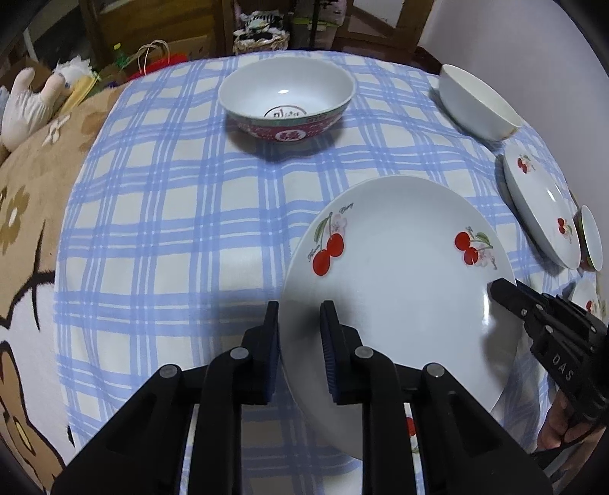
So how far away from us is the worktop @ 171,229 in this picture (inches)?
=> I'd say 6.1 in.
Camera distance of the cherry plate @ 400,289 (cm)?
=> The depth is 14.5 cm.
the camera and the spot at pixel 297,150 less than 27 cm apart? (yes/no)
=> Yes.
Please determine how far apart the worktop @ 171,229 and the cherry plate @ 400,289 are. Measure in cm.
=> Somewhere around 16.8 cm.
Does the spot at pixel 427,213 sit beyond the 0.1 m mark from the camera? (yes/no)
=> Yes.
